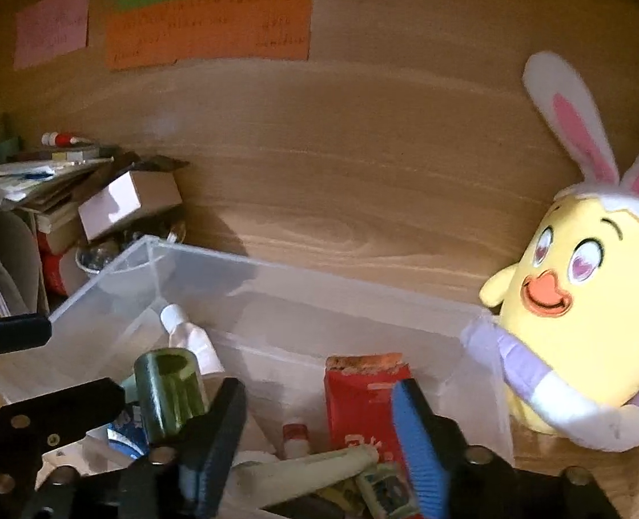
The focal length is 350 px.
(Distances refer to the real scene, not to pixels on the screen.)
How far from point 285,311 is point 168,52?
0.255m

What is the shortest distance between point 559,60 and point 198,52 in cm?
28.9

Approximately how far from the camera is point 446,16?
20.9cm

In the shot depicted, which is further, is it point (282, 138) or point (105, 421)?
point (282, 138)

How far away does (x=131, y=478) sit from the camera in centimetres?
5.9

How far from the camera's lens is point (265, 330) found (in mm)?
264

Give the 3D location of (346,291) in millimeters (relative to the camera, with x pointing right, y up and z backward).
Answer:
(18, -21, -230)

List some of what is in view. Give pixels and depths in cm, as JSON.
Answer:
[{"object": "red packet", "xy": [362, 407], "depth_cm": 19.9}, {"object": "pale tube", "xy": [306, 472], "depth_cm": 13.1}]

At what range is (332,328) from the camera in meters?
0.248

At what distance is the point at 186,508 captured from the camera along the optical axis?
57mm

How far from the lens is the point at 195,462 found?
0.219 ft

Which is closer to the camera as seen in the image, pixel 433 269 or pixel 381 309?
pixel 381 309

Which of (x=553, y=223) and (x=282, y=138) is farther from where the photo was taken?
(x=282, y=138)

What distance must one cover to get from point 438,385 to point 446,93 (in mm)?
226

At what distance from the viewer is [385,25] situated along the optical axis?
22.4 centimetres

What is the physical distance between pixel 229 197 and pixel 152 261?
99 millimetres

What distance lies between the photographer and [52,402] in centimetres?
8.7

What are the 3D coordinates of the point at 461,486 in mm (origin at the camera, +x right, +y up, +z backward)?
(33, -50, -62)
